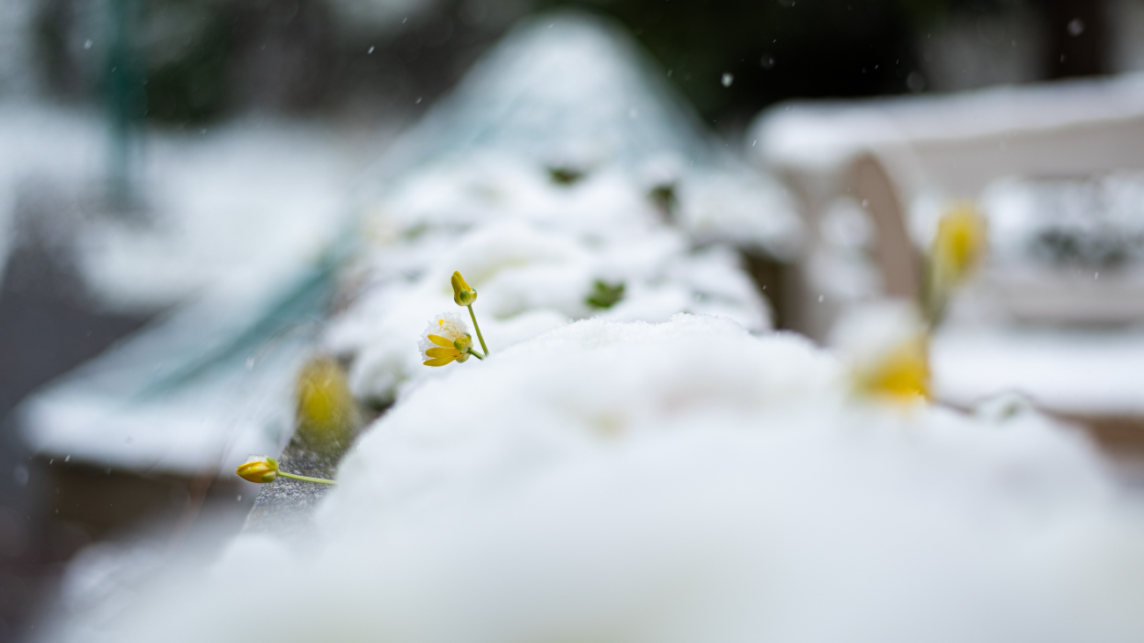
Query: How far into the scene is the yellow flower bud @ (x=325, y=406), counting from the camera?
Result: Roughly 393 millimeters from the viewpoint.
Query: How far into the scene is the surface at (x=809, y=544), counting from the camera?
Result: Roughly 229 millimeters from the viewpoint.
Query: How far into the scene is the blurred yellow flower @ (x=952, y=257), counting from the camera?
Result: Roughly 534 millimeters from the viewpoint.
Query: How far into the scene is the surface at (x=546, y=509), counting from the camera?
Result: Roughly 234 millimeters from the viewpoint.
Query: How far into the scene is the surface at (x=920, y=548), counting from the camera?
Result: Roughly 228 millimeters from the viewpoint.
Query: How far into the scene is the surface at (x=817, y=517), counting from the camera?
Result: Roughly 232 millimeters from the viewpoint.
